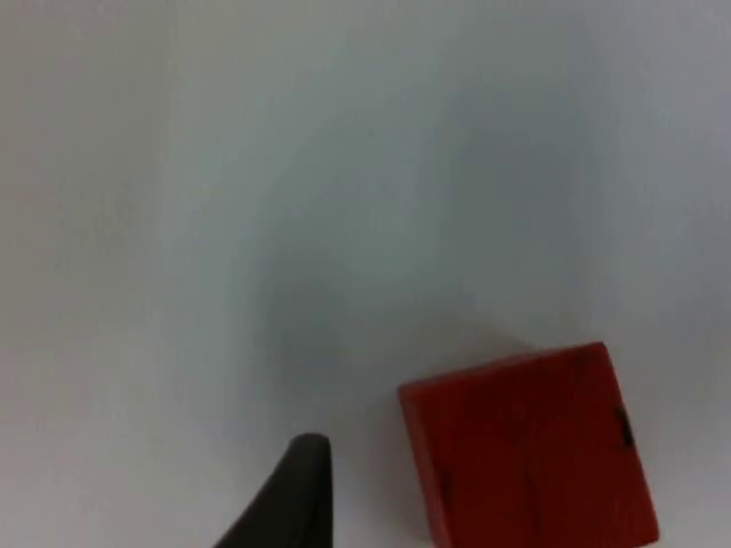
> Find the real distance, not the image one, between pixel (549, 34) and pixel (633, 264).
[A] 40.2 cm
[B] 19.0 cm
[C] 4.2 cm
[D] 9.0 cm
D
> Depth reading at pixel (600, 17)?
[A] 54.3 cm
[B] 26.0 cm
B
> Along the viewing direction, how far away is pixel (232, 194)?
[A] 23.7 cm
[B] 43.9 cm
A
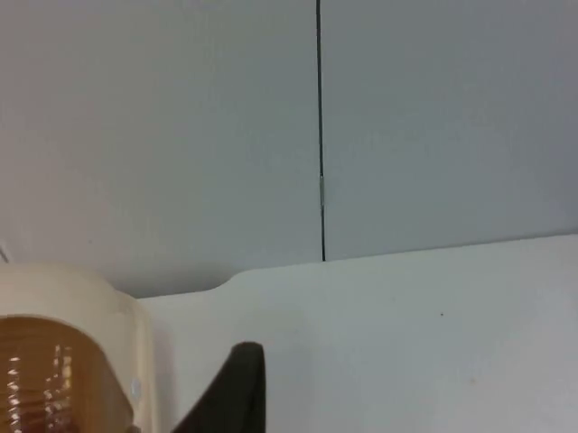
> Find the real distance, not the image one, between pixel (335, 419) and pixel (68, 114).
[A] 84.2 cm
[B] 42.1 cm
B
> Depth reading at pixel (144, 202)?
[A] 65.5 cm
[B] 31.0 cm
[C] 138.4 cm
A
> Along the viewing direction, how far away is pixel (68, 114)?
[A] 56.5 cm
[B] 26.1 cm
A
